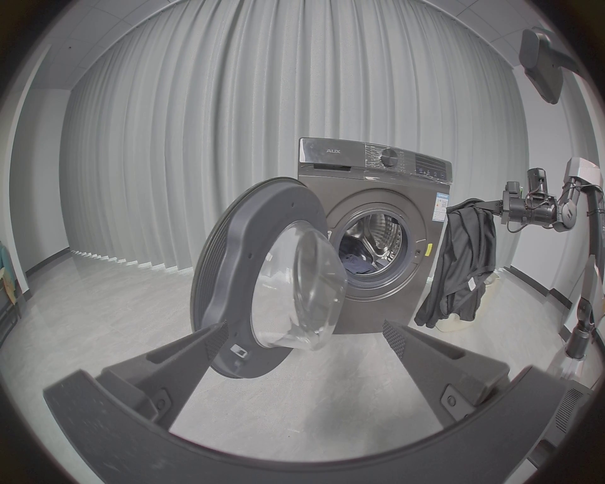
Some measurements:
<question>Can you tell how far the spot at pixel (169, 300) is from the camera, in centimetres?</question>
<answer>86.6 cm</answer>
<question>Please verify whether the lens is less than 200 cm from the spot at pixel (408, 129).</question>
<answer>yes</answer>
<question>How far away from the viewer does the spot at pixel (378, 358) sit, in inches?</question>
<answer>23.6 in</answer>
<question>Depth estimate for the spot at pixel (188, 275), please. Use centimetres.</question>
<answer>116.0 cm</answer>
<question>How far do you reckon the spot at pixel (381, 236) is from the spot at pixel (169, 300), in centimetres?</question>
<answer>137.6 cm</answer>
